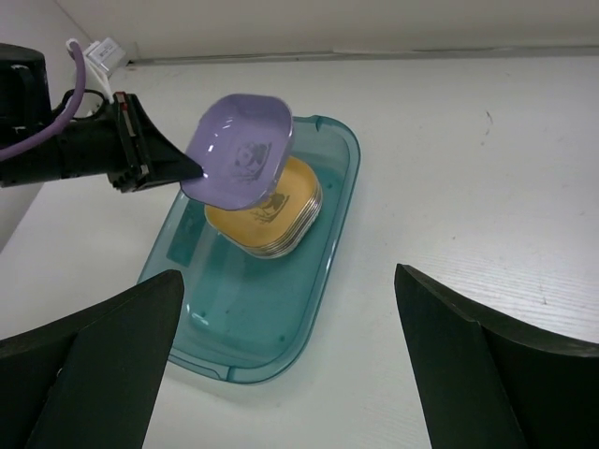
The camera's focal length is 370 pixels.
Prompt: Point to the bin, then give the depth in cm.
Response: 235,338, 50.2 cm

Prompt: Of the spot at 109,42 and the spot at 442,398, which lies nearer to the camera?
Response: spot at 442,398

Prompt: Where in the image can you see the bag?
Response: No bag visible.

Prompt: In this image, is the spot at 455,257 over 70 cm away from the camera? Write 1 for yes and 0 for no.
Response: 0

